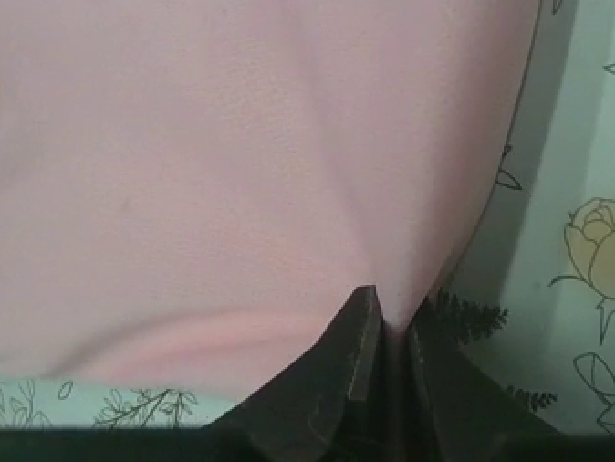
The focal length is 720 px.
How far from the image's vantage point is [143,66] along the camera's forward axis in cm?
19.5

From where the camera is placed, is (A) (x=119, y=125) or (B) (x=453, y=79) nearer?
(B) (x=453, y=79)

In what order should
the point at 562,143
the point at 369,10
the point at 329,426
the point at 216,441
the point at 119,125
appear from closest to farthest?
the point at 216,441, the point at 329,426, the point at 562,143, the point at 369,10, the point at 119,125

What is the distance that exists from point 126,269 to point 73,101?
0.049 m

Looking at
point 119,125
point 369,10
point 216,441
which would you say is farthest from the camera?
point 119,125

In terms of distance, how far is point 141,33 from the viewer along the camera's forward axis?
0.638 ft

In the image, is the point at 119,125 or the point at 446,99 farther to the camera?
the point at 119,125

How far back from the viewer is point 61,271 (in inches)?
8.64

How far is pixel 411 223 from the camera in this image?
149 millimetres

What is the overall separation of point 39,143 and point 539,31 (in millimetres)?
147

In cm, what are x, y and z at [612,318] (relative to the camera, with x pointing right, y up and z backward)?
(5.8, -1.7, -13.1)

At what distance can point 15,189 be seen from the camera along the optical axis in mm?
223

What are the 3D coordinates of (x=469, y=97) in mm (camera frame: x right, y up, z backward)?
(33, 27, -141)

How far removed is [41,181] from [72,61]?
0.120ft

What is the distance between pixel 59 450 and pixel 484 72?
0.401 ft

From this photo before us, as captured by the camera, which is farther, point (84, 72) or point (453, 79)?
point (84, 72)

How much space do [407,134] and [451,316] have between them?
40mm

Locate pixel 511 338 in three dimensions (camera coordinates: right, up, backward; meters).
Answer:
(0.042, -0.022, -0.143)

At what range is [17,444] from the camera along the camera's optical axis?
3.5 centimetres

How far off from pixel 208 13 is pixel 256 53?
0.70 inches

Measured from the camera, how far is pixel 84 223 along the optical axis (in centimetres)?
21.1

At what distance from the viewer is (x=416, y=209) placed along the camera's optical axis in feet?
0.489

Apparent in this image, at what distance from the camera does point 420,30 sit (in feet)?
0.484
